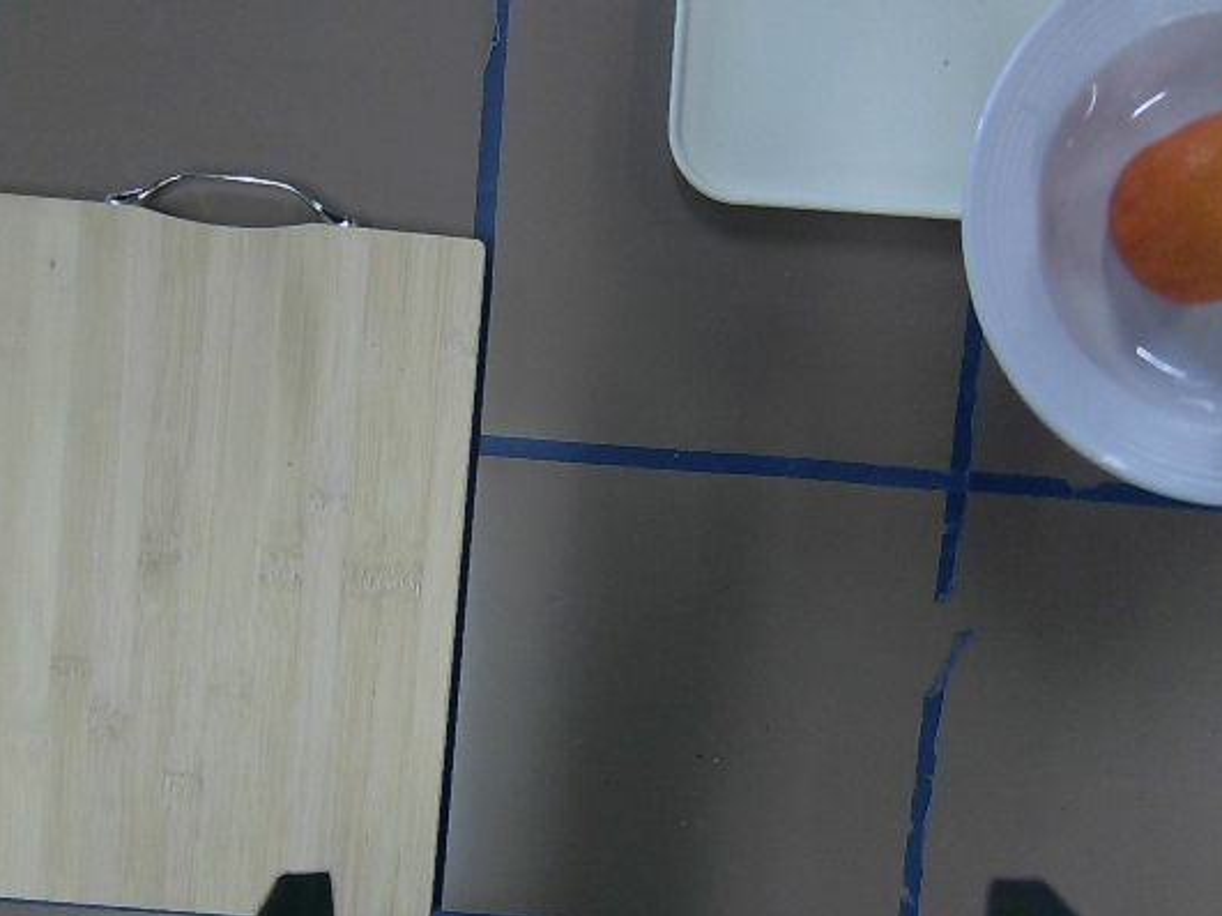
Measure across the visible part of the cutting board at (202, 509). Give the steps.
Real span ≈ 32.7 cm
Edge pixels: (172, 907), (224, 228)
Span in the image = sqrt((224 - 172)^2 + (907 - 228)^2) = 681 px
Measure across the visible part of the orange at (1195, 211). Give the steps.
Real span ≈ 6.7 cm
Edge pixels: (1195, 123), (1195, 302)
Span in the image = 302 - 123 = 179 px
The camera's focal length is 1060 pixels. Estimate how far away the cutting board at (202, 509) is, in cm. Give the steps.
Distance from the camera = focal length * real span / span in the image = 1060 * 32.7 / 681 = 50.9 cm
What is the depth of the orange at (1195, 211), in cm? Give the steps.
Distance from the camera = focal length * real span / span in the image = 1060 * 6.7 / 179 = 39.7 cm
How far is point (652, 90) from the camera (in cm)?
50.4
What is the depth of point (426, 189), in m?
0.506
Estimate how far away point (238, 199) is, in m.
0.503
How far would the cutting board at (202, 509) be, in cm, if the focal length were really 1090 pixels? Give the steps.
Distance from the camera = focal length * real span / span in the image = 1090 * 32.7 / 681 = 52.3 cm
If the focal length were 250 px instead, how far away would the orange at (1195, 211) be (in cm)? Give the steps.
Distance from the camera = focal length * real span / span in the image = 250 * 6.7 / 179 = 9.4 cm
